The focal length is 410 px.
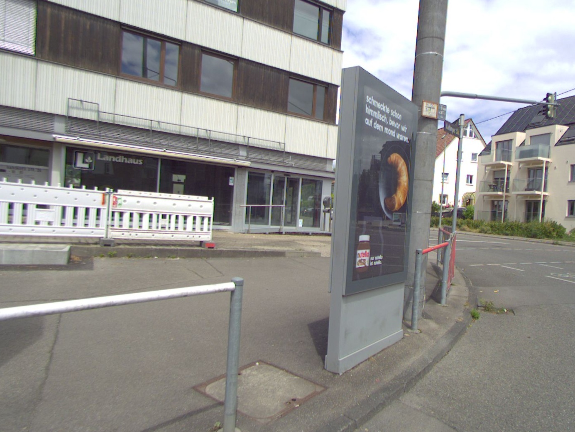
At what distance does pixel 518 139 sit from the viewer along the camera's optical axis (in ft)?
119

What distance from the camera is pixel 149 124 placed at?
13685mm

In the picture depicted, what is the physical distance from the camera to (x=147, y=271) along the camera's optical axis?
23.9 ft

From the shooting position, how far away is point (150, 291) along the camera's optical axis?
5.96 m

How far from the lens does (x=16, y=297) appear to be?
5.34 meters

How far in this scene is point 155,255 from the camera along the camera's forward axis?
8.77 metres

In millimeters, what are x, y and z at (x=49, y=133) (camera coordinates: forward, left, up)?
(12203, 6677, 2235)

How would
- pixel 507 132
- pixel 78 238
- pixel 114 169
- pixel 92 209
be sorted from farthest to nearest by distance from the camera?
pixel 507 132, pixel 114 169, pixel 78 238, pixel 92 209

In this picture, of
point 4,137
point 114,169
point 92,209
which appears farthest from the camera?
point 114,169

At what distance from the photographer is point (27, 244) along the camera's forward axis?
766 cm

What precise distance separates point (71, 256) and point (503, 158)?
37.2 m

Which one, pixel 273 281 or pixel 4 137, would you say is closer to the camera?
pixel 273 281

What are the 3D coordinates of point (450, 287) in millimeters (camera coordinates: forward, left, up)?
(7360, -2998, -1262)

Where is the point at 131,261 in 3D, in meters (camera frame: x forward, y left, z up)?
(8.17, 2.98, -0.84)

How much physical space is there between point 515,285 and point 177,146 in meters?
10.9

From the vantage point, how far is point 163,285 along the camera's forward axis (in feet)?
21.0

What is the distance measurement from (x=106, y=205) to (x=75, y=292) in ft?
10.8

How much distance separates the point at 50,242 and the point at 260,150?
8729 mm

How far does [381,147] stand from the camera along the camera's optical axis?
3.93 meters

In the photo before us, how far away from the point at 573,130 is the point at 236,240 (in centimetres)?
3314

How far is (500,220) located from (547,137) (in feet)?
27.5

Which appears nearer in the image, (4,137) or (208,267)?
(208,267)

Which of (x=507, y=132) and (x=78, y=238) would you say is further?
(x=507, y=132)
